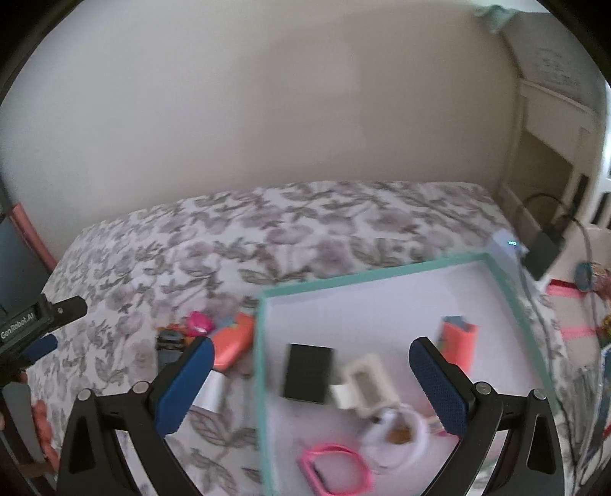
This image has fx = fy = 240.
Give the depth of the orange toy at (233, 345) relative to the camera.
It's about 22.0 centimetres away.

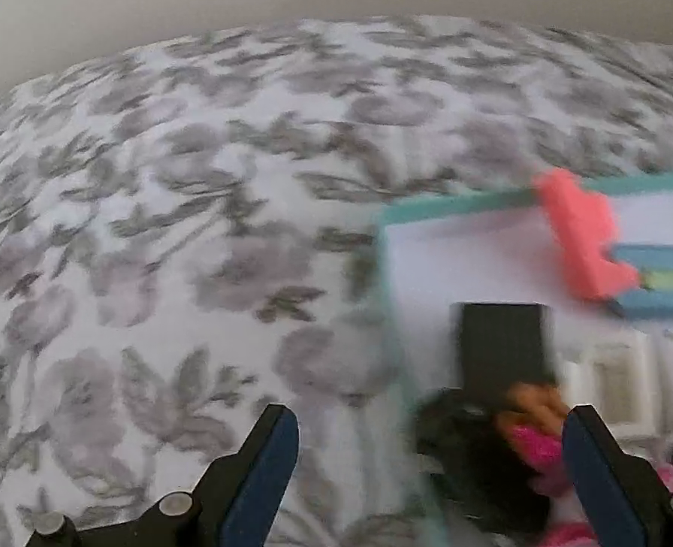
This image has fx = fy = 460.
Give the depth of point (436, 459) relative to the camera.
It's about 15.1 centimetres away.

